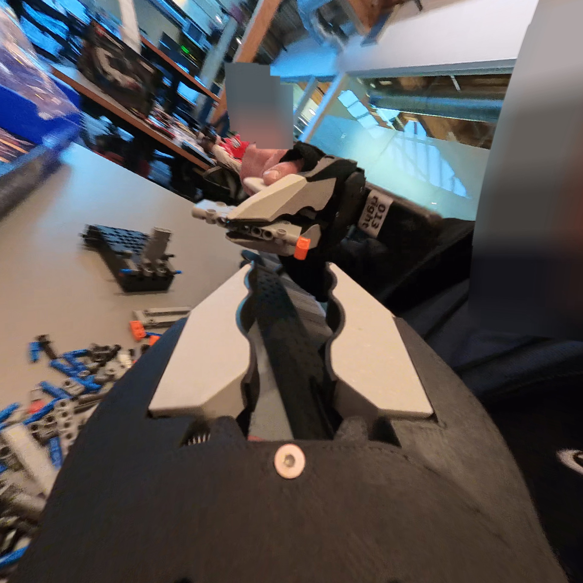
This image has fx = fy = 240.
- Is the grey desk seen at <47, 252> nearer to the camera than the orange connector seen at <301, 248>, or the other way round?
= orange connector
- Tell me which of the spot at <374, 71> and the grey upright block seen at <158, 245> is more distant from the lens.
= spot at <374, 71>
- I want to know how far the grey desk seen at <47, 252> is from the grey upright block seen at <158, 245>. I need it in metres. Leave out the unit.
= 0.112
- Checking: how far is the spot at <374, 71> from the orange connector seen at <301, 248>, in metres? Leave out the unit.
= 4.177
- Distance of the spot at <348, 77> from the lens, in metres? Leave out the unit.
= 3.637
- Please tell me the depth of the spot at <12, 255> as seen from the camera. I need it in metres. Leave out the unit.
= 0.243
